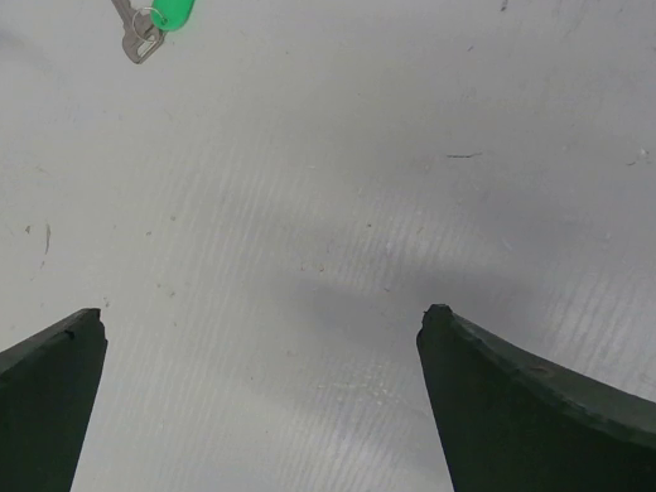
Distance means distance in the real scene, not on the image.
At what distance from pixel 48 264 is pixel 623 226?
289mm

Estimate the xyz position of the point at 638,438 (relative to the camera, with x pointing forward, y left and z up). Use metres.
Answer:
(0.068, -0.037, -0.023)

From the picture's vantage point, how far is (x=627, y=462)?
0.068 metres

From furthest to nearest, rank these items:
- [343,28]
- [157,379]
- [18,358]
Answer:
[157,379] > [343,28] > [18,358]

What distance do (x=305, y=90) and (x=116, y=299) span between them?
5.92 inches

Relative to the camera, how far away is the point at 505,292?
0.777 ft

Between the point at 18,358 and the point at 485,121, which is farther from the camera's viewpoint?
the point at 485,121

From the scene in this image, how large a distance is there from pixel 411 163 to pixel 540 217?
0.189 feet

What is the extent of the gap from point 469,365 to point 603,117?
15.7cm

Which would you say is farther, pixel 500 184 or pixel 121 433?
pixel 121 433

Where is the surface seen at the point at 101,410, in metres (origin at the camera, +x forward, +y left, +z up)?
(0.289, 0.126, -0.092)

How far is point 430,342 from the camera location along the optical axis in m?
0.144

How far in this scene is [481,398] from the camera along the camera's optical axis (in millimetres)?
111

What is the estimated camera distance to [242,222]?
26.9 centimetres

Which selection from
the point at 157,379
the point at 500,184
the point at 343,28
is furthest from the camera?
the point at 157,379

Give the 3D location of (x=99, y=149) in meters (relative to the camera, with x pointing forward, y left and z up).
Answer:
(0.294, 0.129, 0.055)

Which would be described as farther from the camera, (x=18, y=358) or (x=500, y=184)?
(x=500, y=184)

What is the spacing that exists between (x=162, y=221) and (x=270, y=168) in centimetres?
6.7

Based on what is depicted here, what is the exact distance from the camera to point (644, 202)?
0.736 ft

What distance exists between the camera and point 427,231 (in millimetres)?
246

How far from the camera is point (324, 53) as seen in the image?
26.1 cm

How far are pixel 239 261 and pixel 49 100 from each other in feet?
0.512

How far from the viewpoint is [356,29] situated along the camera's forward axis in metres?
0.257
